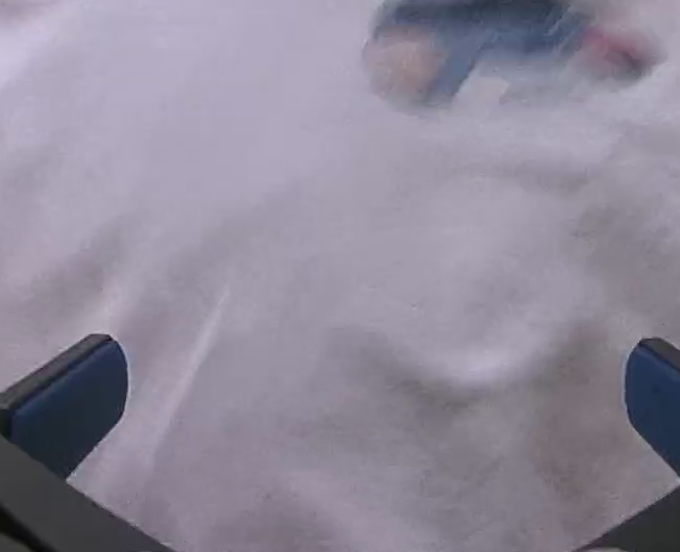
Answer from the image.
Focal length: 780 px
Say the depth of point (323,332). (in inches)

Roughly 7 inches.

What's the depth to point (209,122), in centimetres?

Roughly 23 centimetres.

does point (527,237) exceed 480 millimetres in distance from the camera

No.

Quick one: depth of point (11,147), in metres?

Roughly 0.22 metres.

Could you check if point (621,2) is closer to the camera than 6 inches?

No.

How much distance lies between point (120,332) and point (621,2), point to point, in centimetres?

Roughly 22 centimetres.

